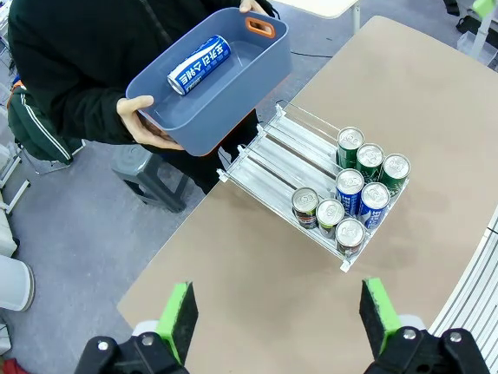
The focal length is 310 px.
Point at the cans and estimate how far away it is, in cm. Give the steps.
Location: (351, 196)
Edges: (336, 188), (360, 194)
Span in the image = √((360 − 336)² + (194 − 188)²) = 25 px
True span ≈ 4.5 cm
Depth = focal length × true span / span in the image = 310 × 4.5 / 25 = 55.8 cm
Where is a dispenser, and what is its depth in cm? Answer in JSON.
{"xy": [286, 152], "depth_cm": 75.6}
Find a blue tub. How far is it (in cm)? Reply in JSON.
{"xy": [252, 65], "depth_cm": 47.9}
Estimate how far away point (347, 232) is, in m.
0.536
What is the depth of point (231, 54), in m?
0.612
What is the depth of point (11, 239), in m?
1.749
